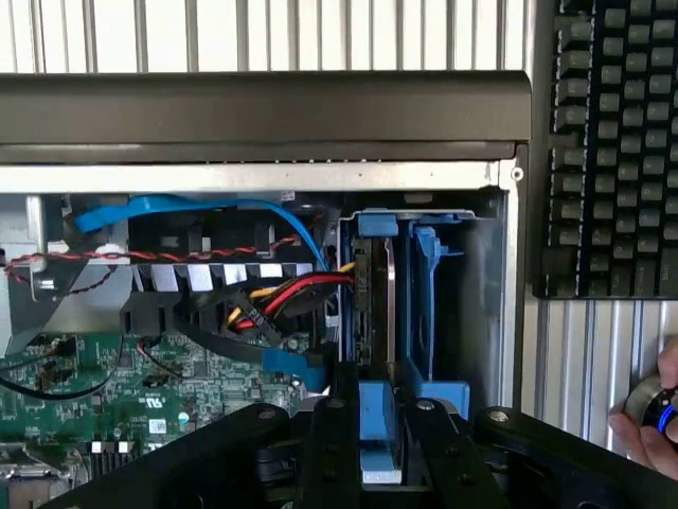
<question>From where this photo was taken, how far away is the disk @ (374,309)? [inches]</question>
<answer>7.3 in</answer>
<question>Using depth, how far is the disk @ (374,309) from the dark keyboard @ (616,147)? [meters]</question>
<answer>0.242 m</answer>
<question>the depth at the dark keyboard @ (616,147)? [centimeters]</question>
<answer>30.0 cm</answer>
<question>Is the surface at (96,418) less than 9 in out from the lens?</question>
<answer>No</answer>
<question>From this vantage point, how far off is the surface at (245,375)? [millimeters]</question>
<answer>327 mm</answer>
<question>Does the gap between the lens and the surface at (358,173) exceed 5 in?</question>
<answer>Yes</answer>
